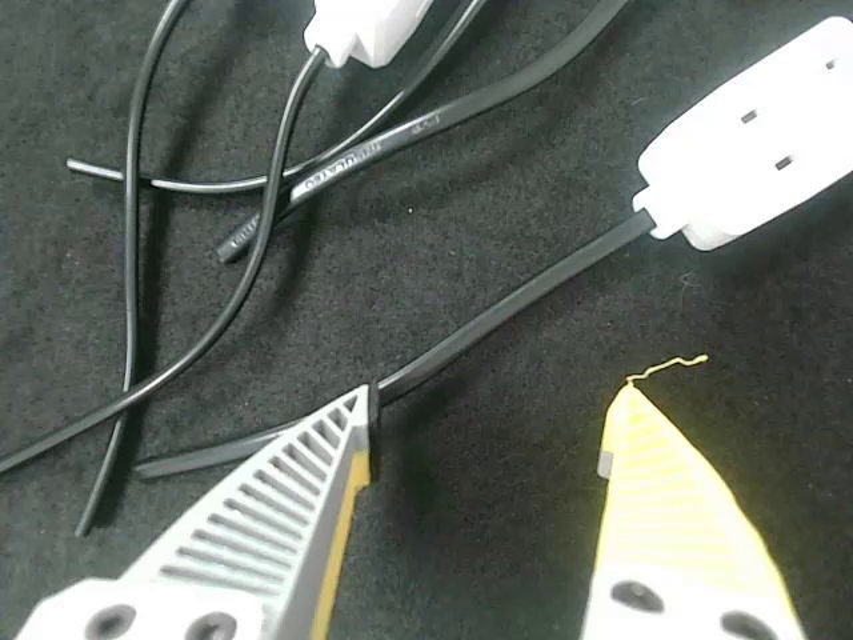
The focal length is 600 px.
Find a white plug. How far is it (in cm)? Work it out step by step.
Pixel: (365, 30)
Opposite edges: (304, 34), (411, 34)
Size in pixels = 411 - 304 = 107 px
Real size: about 2.6 cm
Distance = focal length * real size / size in pixels = 600 * 2.6 / 107 = 14.6 cm
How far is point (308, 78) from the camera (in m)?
0.143
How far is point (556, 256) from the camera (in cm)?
15.1
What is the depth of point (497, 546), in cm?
14.1
